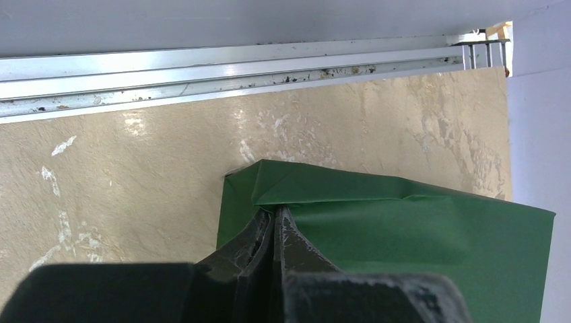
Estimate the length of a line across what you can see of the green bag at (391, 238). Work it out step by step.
Real span ≈ 24.3 cm
Endpoints: (222, 201), (545, 273)
Span in pixels = √((545 - 222)² + (273 - 201)²) = 331 px
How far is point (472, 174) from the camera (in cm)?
30.8
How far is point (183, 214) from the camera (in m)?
0.19
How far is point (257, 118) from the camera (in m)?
0.21
